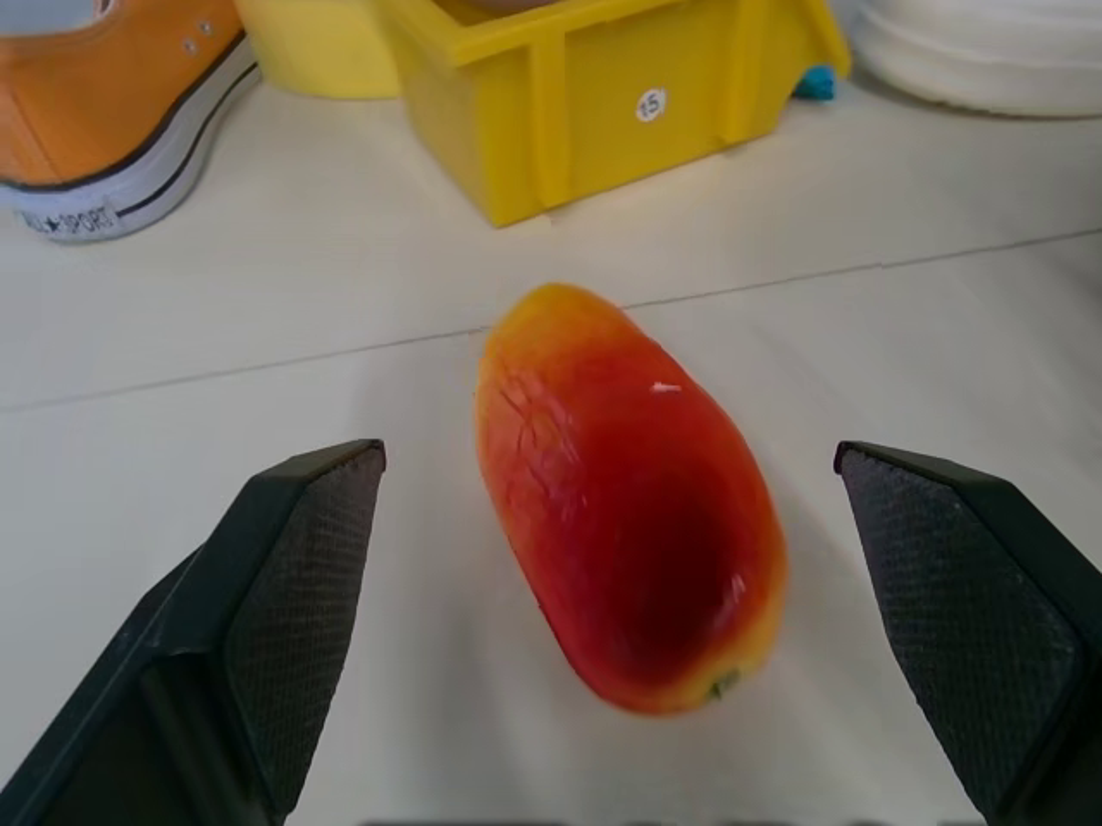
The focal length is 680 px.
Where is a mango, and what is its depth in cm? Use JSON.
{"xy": [629, 491], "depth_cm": 13.4}
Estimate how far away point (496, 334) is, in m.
0.18
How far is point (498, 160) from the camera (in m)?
0.24
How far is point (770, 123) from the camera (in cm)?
29.7
